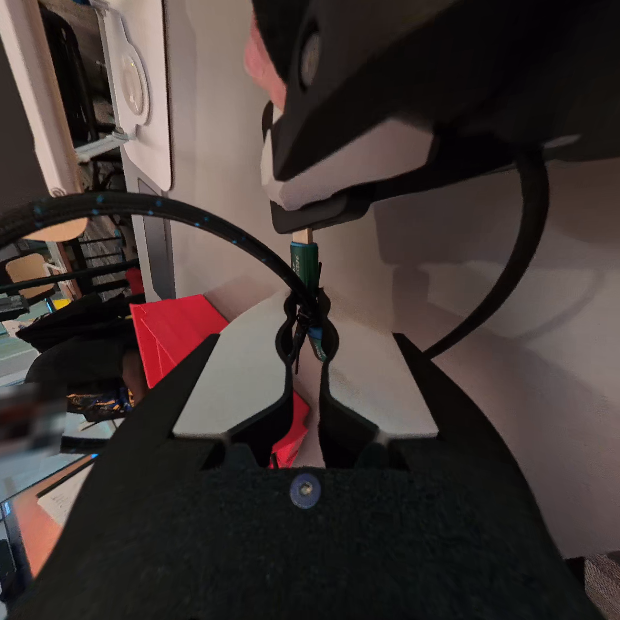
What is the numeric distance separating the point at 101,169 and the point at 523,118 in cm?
345.9

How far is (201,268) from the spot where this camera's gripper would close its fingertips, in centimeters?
32.4

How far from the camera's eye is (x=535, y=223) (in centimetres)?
6.9

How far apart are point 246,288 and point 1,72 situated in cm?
27.7

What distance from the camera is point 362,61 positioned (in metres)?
0.032

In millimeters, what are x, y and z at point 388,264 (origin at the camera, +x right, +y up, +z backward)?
(59, 35, -197)

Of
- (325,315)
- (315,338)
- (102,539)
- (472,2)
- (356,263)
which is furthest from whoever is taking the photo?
(356,263)

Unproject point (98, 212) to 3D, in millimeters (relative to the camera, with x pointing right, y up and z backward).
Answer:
(-60, 28, -74)

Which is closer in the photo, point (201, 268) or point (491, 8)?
point (491, 8)

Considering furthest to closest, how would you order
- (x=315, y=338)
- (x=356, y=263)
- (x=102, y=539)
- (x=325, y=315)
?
1. (x=356, y=263)
2. (x=315, y=338)
3. (x=325, y=315)
4. (x=102, y=539)

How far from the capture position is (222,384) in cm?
7.5

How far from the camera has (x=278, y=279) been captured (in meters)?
0.292

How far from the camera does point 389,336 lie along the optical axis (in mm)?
93

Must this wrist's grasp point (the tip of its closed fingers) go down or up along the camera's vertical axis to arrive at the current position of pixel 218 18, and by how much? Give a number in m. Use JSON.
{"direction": "up", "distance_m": 0.245}

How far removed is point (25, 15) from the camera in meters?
0.205

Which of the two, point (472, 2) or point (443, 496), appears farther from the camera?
point (443, 496)

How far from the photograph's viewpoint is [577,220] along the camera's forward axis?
124mm

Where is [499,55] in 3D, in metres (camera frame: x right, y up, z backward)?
(0.022, 0.029, -0.030)

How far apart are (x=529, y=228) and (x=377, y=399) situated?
6.2cm

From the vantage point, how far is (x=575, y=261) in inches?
5.11

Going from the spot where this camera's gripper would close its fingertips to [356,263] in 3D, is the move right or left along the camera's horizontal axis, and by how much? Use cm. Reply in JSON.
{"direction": "right", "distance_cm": 4.0}

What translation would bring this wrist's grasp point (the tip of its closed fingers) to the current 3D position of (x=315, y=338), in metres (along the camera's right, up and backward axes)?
(0.004, -0.025, 0.003)

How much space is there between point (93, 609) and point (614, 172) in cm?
20.6

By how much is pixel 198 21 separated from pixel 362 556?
38.8cm

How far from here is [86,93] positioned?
1.221m

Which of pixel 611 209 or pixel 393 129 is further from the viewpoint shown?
pixel 611 209

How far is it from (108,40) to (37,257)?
2.519 metres
